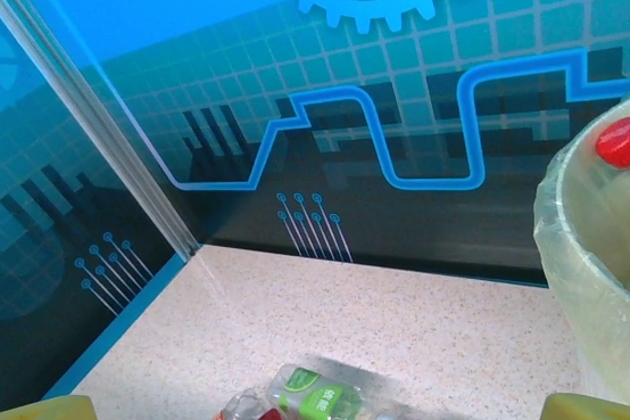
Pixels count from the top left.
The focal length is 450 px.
Which of the red-capped bottle at <624, 141> and the green-labelled bottle at <331, 401> is the closer one to the gripper's fingertips? red-capped bottle
To line the gripper up with the bin at <593, 270> along the image's horizontal axis, should it move left or right? right
Moving the green-labelled bottle at <331, 401> toward the bin at <593, 270>: up or down, as seen in the picture? up
If the bin at <593, 270> were pushed to the green-labelled bottle at <331, 401>, would it move closer to the viewer or farther from the viewer? farther
